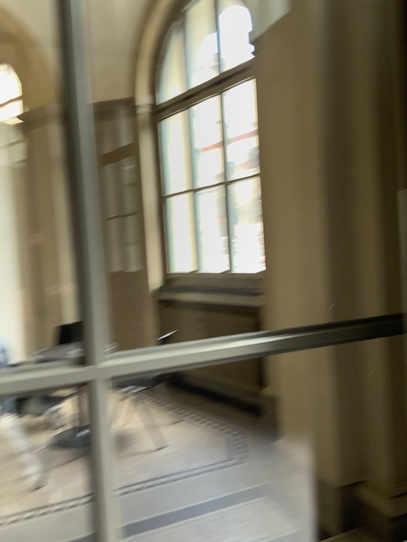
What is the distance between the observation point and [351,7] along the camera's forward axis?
236cm

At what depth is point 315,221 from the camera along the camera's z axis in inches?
99.0

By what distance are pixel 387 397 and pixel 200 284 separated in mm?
2818

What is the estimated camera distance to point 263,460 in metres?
3.25

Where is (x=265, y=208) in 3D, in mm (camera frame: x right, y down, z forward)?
(386, -391, 2964)

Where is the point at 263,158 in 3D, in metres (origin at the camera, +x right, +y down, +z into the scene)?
(0.37, -0.69, 2.93)

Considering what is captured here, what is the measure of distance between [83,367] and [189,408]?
3078mm

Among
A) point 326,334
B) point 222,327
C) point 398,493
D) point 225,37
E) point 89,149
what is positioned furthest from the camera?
point 222,327

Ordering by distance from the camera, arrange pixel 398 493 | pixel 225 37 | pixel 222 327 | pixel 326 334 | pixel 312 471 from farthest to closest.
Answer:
pixel 222 327, pixel 225 37, pixel 312 471, pixel 398 493, pixel 326 334

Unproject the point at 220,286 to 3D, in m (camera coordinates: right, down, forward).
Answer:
(0.17, 0.16, 4.70)

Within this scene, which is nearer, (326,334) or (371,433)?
(326,334)

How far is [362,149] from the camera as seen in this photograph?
7.91 ft

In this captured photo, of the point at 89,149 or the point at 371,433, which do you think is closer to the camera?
the point at 89,149

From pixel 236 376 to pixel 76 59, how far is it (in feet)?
11.9

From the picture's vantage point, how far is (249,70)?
4042mm

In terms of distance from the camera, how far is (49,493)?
9.87ft

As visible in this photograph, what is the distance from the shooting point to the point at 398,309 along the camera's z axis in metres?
2.33

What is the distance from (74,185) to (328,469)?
6.73 ft

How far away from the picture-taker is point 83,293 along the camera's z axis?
1.42 m

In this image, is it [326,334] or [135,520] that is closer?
[326,334]

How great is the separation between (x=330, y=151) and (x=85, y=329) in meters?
1.64

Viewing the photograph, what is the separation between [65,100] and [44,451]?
3060 mm

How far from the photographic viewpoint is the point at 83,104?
1.34 meters
